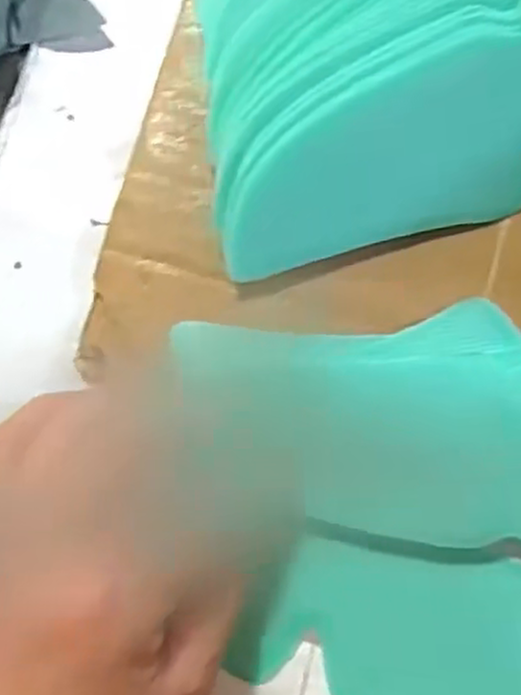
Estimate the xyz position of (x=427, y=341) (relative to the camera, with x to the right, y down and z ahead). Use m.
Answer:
(0.059, -0.003, 0.273)

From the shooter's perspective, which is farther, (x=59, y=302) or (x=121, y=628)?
(x=59, y=302)

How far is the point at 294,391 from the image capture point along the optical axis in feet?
0.894

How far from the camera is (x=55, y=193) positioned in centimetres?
28.6

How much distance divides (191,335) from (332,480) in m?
0.072

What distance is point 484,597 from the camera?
275 millimetres

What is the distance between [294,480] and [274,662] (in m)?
0.063

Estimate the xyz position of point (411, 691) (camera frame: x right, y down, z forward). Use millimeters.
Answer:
(51, 119, 271)

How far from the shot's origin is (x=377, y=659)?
0.888 ft

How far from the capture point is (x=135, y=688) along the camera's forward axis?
201mm

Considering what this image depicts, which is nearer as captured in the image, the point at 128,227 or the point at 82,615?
the point at 82,615

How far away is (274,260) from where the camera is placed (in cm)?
27.1

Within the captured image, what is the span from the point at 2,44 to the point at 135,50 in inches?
2.10

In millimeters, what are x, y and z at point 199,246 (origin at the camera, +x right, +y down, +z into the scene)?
(-23, -38, 277)

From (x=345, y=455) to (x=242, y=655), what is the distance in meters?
0.077

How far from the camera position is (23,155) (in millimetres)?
287

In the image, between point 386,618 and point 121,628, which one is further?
point 386,618

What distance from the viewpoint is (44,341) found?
0.278 meters

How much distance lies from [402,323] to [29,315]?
0.457 ft

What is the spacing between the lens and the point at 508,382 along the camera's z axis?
0.881ft

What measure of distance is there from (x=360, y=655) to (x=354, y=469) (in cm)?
6.3
